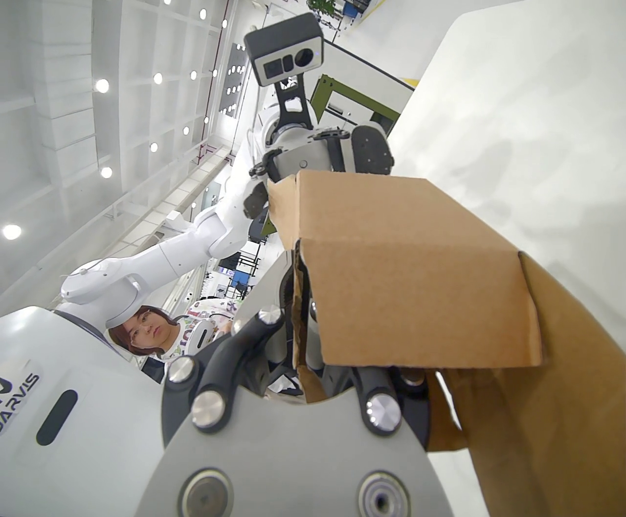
### Is the carton at pixel column 410, row 275 less than 30 mm from the camera?
A) Yes
B) No
B)

### I'm trying to figure out if the spot at pixel column 283, row 312 or the spot at pixel column 463, row 66 is closer to the camera. Which?
A) the spot at pixel column 463, row 66
B) the spot at pixel column 283, row 312
B)

### Could you estimate how much farther the spot at pixel column 122, row 180 is from the camera than the spot at pixel column 548, row 78?
A) 3920 mm
B) 1814 mm
A)

### 76 mm: is the spot at pixel column 411, row 490 farther than that from the camera?
A) Yes
B) No
B)

### What's the difference between how far the spot at pixel column 166, row 116 is and how far the spot at pixel column 145, row 397 is from the camera?
A) 4096 mm
B) 6856 mm
C) 1463 mm
D) 2448 mm
A)

### How far is the carton at pixel column 410, row 275 located from the spot at pixel column 166, row 116?
A) 5886 mm
B) 9051 mm
A)

